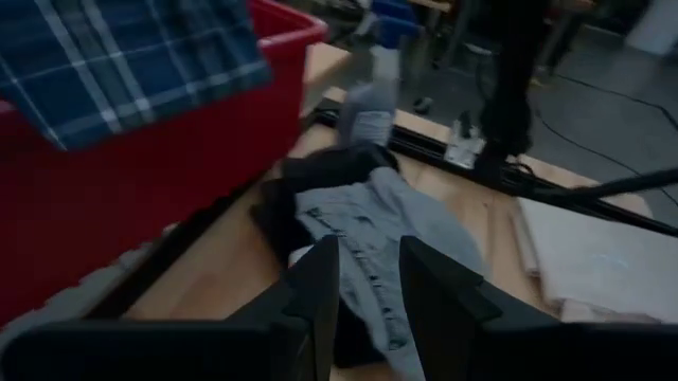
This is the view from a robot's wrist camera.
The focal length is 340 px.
**Question:** What's the length of the vector from the spot at pixel (x=611, y=168) to the spot at pixel (x=124, y=253) in mm? Format: JSON
**Answer:** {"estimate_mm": 3350}

**Question:** Estimate depth: the spot at pixel (x=560, y=272). (Unit: mm) Format: JSON
**Answer:** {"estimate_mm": 495}

**Question:** Depth-wise, which is further back, the spot at pixel (x=124, y=253) or the spot at pixel (x=611, y=168)? Format: JSON
**Answer:** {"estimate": "spot at pixel (x=611, y=168)"}

**Question:** Less than 700 mm between the lens and the spot at pixel (x=190, y=127)? Format: JSON
**Answer:** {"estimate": true}

**Question:** What's the range from the camera to the spot at pixel (x=143, y=166) in mm? Format: JSON
**Answer:** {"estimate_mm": 336}

